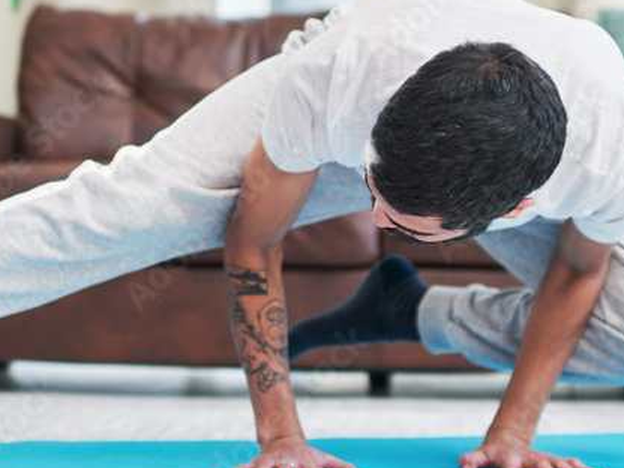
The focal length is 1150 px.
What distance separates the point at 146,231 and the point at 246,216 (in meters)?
0.15

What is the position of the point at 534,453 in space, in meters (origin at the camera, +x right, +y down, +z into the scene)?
(0.28, 0.28, 1.45)

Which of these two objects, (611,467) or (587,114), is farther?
(611,467)

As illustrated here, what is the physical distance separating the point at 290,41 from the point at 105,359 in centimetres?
105

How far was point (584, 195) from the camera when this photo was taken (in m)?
1.24

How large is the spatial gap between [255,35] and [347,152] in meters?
1.82

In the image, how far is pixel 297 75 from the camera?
50.3 inches

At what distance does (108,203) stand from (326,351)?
946 mm

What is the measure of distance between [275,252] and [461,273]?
938 mm

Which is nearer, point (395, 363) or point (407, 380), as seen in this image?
point (395, 363)

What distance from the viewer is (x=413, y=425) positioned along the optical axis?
2007 mm

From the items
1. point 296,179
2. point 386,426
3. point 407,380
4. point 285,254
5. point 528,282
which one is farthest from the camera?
point 407,380

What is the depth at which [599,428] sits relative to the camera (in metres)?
1.99

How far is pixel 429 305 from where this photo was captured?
5.87ft

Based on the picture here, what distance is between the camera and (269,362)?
4.79 feet

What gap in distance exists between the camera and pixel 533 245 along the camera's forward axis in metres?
1.59

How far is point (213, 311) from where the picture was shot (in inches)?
93.9

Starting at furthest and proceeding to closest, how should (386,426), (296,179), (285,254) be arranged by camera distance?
1. (285,254)
2. (386,426)
3. (296,179)

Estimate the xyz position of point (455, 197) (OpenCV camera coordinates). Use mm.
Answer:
(135, -35, 1082)

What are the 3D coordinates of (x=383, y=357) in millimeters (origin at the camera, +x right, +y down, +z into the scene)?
(150, 259, 2423)

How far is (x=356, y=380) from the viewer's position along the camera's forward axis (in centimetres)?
286

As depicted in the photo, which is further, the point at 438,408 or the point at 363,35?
the point at 438,408

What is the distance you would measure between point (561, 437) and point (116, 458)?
0.71 meters
